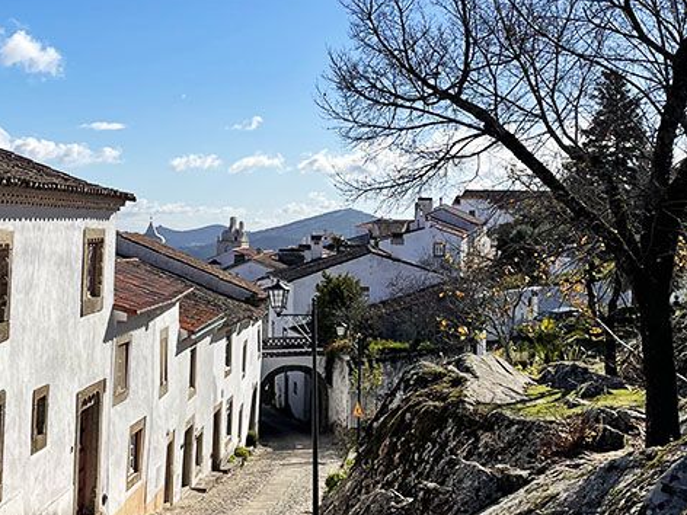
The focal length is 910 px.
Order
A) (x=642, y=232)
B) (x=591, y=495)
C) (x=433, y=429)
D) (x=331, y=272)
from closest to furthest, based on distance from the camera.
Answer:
(x=591, y=495)
(x=642, y=232)
(x=433, y=429)
(x=331, y=272)

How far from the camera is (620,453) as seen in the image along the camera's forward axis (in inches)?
330

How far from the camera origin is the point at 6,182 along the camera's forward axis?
11769 millimetres

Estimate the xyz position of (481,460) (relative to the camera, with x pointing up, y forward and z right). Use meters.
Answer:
(-2.22, 10.13, 1.53)

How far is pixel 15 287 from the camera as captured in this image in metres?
13.0

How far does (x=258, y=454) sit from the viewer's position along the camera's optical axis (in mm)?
37270

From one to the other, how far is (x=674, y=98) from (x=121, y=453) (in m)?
15.1

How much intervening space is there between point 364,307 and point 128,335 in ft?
79.6

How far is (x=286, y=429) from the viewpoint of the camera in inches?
1806

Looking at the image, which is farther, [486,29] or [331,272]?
[331,272]

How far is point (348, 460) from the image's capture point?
19.8 metres

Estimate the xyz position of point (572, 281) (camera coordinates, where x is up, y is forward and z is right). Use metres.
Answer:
(-0.35, 13.22, 3.38)

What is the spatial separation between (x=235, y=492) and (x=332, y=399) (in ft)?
52.7

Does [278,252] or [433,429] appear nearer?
[433,429]

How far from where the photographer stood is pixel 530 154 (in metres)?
8.38

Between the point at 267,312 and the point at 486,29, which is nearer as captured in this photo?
the point at 486,29

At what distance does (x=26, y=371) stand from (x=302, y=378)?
3729cm

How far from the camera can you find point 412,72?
8657mm

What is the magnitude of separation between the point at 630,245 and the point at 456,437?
3.97m

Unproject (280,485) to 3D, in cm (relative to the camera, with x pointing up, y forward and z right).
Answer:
(-654, 2702, -179)

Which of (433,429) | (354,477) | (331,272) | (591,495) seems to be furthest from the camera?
(331,272)

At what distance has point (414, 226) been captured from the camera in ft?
176

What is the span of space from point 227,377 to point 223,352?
1588 millimetres
